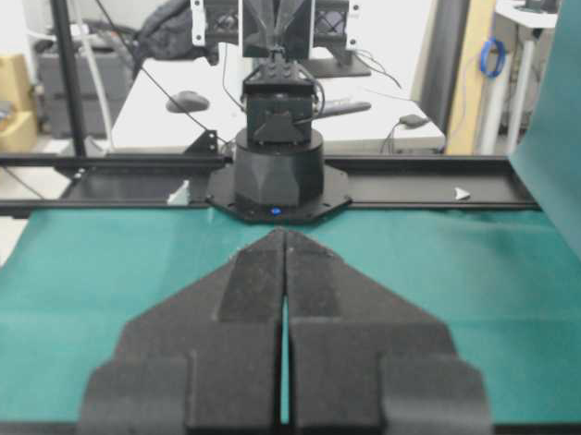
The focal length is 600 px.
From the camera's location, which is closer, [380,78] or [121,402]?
[121,402]

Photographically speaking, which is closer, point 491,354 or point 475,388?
point 475,388

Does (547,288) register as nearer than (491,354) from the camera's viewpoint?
No

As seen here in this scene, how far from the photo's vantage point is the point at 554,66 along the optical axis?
71.4 centimetres

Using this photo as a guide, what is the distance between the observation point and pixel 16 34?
3186mm

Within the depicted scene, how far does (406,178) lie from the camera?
0.935 metres

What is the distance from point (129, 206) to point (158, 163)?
14.1 cm

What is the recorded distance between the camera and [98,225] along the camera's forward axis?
0.772 metres

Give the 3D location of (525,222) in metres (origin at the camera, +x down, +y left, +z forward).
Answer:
(0.006, -0.319, 0.822)

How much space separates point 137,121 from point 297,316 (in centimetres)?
110.5

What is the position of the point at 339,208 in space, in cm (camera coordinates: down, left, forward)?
(-1.2, -6.6, 81.4)

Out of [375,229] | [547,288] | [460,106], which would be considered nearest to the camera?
[547,288]

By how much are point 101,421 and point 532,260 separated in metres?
0.728

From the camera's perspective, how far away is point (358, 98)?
1.324m

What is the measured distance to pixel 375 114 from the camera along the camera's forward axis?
1.232 metres

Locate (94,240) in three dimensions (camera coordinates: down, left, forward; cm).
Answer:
(2.9, 24.1, 73.8)

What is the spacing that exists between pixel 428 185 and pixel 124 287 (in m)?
0.489

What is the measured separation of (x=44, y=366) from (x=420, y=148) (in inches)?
32.00

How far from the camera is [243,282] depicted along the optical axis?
0.372 feet

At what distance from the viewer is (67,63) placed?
0.945 meters

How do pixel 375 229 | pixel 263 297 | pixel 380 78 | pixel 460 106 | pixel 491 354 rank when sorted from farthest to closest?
pixel 460 106 → pixel 380 78 → pixel 375 229 → pixel 491 354 → pixel 263 297

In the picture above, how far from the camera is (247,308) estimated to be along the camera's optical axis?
102 millimetres

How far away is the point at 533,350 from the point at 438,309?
0.332 ft
